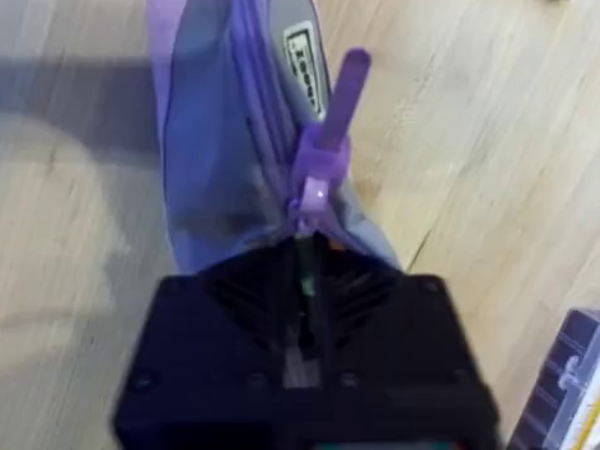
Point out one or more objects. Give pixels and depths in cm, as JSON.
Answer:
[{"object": "bag", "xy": [224, 146], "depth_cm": 18.4}]

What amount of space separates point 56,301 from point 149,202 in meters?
0.071

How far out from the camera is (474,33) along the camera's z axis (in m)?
0.257

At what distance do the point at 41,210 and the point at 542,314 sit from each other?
13.25 inches

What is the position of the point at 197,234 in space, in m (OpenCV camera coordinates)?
(-0.045, 0.004, 0.205)

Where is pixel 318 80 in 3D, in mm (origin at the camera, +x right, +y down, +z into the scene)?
(8, -60, 192)

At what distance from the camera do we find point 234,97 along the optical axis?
7.00 inches

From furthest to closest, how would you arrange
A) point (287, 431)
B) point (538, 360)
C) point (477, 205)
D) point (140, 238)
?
point (538, 360) → point (477, 205) → point (140, 238) → point (287, 431)

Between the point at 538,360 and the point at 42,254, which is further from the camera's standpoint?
the point at 538,360

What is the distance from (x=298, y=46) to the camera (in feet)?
0.617

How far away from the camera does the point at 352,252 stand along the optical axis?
0.171 m

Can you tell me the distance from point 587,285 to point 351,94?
28.9 centimetres

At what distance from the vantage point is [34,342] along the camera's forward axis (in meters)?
0.244

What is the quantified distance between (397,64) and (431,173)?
0.068 meters

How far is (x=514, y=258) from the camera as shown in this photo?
32.1cm

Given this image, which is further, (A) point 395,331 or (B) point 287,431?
(A) point 395,331

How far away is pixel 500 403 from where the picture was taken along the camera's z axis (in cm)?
36.6

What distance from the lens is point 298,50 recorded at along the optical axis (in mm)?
188
